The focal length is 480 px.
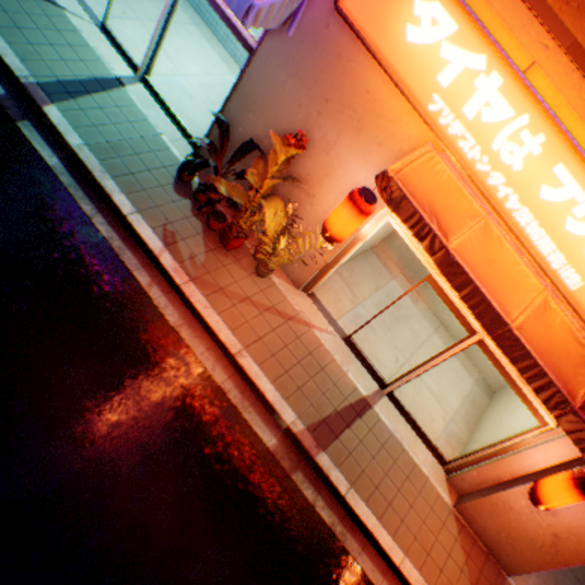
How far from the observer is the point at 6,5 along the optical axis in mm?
9076

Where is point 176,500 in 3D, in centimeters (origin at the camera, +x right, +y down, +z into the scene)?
(-143, 265, 638)

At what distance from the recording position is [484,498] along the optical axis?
7.75 metres

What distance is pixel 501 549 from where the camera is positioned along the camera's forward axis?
312 inches

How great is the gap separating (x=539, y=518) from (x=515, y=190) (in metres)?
5.30

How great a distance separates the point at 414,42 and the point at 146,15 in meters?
7.34

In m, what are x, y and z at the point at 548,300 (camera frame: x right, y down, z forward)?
(3.46, 0.10, 6.05)

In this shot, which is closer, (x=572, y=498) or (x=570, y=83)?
(x=570, y=83)

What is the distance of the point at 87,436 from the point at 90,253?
2727mm

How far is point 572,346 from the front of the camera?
598 cm

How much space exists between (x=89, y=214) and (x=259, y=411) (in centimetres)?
398

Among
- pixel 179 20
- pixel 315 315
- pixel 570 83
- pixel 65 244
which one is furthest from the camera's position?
pixel 179 20

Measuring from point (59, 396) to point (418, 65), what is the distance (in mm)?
6095

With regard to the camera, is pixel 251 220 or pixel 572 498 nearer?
pixel 572 498

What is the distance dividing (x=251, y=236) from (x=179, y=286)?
1.92 meters

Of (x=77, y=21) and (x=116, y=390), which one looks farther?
(x=77, y=21)

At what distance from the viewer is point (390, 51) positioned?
245 inches

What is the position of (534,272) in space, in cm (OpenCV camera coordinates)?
(333, -27, 619)

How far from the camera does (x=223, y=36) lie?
11908mm

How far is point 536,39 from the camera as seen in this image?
16.4 ft

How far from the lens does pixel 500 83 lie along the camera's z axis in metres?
5.48

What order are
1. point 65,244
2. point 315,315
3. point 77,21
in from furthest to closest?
1. point 77,21
2. point 315,315
3. point 65,244

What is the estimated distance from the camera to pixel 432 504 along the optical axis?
8.06 meters
